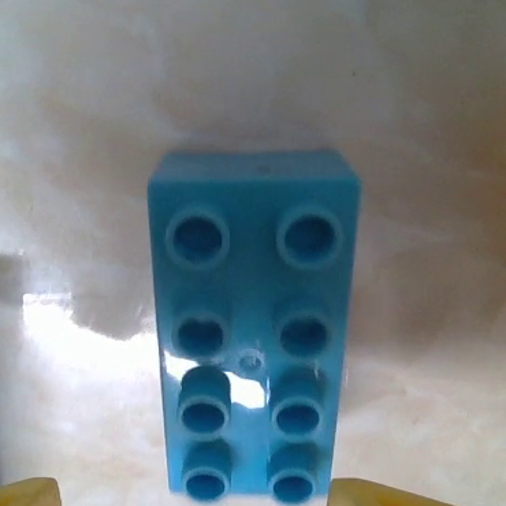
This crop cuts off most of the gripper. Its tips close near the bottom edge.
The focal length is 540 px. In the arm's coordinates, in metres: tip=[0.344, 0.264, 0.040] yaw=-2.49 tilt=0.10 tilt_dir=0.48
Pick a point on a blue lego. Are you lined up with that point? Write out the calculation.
Blue lego: at (253, 323)
Spot straight below the gripper: (199, 471)
Offset right in the image: about 0.009 m
Offset up in the image: about 0.031 m
Image right, in the arm's axes = (cos(yaw), sin(yaw)) = (cos(-2.49), sin(-2.49)) = (-0.795, -0.606)
Image up, in the arm's axes = (-sin(yaw), cos(yaw)) = (0.606, -0.795)
Move = offset right * image right + offset up * image up = 0.009 * (-0.795, -0.606) + 0.031 * (0.606, -0.795) = (0.012, -0.030) m
Goal = tip + move = (0.344, 0.264) + (0.012, -0.030) = (0.356, 0.234) m
Distance to move = sqrt(0.012^2 + (-0.030)^2) = 0.032 m
Lined up (within 0.02 m)? 0.032 >= 0.02, so no
